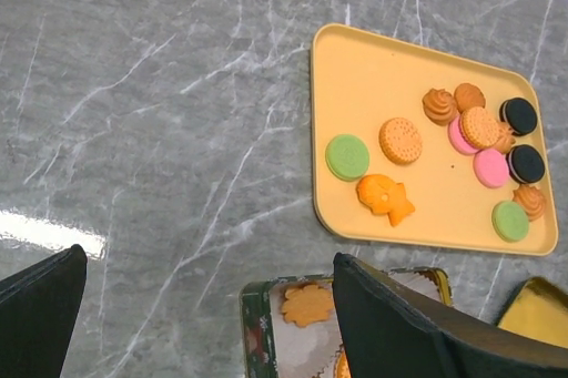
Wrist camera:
<question>If a spotlight crossed the photo starting at the left edge, would it light the yellow tray at [373, 79] before or after lighting the centre?</question>
<answer>After</answer>
<question>To drag a cursor across this photo from the tan cookie at [308, 305] to the orange cookie at [399, 139], which way would you move the mouse, right or left?</question>
<answer>Right</answer>
<question>In a 180-degree rotated copy of this photo, is the gripper to the left of the orange cookie at [399, 139]?</question>
<answer>No</answer>
